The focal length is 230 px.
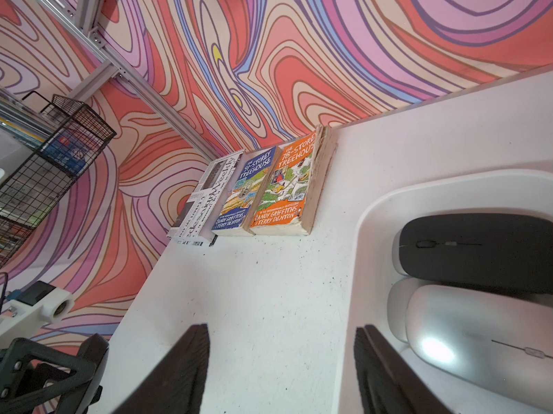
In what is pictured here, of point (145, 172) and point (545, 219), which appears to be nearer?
point (545, 219)

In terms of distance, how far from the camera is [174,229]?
638mm

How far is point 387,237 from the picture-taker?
26.1 cm

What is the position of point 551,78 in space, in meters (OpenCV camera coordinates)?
(0.327, -0.142, 0.261)

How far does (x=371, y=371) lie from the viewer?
82 mm

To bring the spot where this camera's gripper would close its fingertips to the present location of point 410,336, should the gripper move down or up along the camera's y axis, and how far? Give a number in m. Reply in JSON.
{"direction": "down", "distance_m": 0.046}

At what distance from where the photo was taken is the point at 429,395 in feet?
0.193

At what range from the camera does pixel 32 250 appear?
22.24 inches

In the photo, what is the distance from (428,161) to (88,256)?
0.794m

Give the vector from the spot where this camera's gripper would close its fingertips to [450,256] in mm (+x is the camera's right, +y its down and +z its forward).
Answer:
(140, -12, 92)

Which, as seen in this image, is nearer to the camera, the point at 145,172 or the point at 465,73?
the point at 465,73

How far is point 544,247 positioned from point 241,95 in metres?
0.589

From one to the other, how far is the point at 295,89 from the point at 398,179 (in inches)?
11.87

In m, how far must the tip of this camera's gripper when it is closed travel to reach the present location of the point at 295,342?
0.218

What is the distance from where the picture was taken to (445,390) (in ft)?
0.539

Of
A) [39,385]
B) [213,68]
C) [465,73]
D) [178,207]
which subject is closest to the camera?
[39,385]

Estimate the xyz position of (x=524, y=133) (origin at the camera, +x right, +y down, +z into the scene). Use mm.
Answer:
(278, -77, 247)

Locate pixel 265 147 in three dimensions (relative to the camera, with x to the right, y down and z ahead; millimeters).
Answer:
(-33, -169, 710)

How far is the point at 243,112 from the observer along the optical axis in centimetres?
63.3

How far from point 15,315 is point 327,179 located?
1.471 ft

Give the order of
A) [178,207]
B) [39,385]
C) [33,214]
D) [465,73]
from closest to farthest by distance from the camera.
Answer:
[39,385]
[465,73]
[33,214]
[178,207]

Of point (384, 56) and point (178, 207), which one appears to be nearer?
point (384, 56)

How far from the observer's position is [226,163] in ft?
2.156

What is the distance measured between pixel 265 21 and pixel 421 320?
1.593ft

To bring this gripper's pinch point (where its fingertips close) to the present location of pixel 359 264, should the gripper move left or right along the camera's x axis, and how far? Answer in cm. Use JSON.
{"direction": "right", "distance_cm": 7.7}

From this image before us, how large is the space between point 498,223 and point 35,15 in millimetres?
951

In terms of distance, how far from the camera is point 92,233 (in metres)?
0.640
